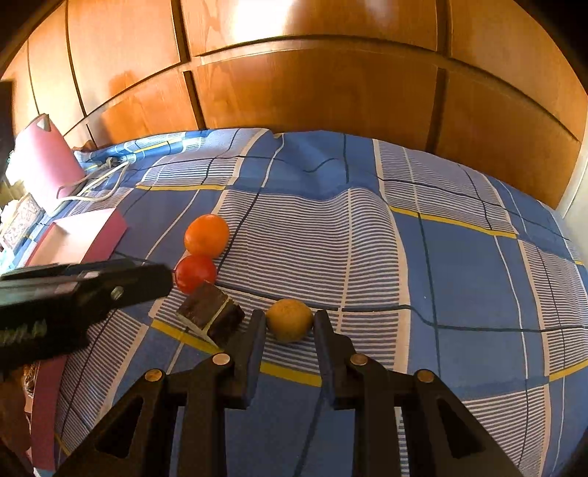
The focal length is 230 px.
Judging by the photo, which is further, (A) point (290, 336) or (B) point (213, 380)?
(A) point (290, 336)

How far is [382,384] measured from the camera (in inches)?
2.43

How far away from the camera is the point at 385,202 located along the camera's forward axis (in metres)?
0.187

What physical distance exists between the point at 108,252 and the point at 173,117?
29.6 cm

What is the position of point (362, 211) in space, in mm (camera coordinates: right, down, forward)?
(59, -35, 171)

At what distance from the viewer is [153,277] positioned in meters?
0.097

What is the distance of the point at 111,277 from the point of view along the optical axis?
7.0 centimetres

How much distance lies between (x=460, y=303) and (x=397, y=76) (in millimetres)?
291

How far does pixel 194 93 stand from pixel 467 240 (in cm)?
44.1

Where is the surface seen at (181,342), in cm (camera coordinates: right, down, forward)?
(-7.2, 5.8, 13.0)

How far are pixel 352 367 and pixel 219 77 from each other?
396 millimetres

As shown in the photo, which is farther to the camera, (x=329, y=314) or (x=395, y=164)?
(x=395, y=164)

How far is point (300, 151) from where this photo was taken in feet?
0.832

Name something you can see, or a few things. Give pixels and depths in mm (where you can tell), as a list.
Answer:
- orange fruit [206, 235]: 159 mm
- yellow fruit [289, 319]: 118 mm
- bed [459, 257]: 152 mm
- white cable [93, 199]
- red fruit [195, 273]: 144 mm

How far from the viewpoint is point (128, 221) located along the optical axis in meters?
0.221

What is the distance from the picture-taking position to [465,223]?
17.3cm

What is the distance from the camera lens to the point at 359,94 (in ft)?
0.808

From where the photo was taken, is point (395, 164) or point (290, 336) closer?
point (290, 336)
